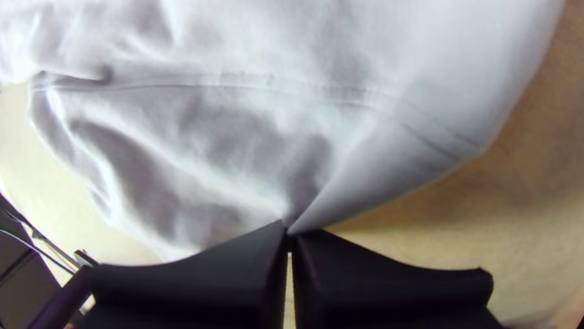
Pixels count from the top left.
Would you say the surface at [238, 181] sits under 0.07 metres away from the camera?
No.
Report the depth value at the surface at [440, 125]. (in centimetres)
Approximately 7.5 centimetres.
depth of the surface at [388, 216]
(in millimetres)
Approximately 99 millimetres.
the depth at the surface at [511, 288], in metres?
Approximately 0.103 metres.
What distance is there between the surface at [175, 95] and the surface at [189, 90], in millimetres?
Approximately 7 millimetres.
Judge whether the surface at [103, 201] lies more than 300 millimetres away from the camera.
No.
